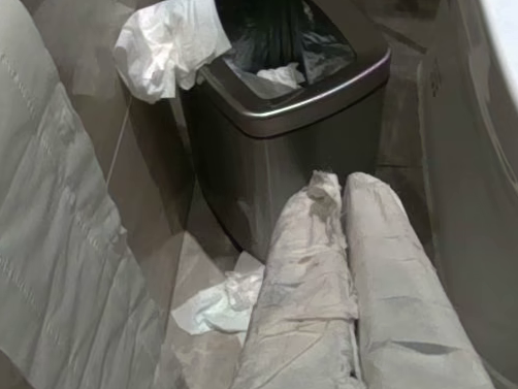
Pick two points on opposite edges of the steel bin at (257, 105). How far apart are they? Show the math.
Actual size ≈ 21.7 cm
Edges: (186, 120), (389, 78)
Size in the image = √((389 - 186)² + (120 - 78)²) = 207 px
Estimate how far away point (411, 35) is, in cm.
113.7
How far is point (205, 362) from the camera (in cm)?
82.9
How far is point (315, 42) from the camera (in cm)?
74.7
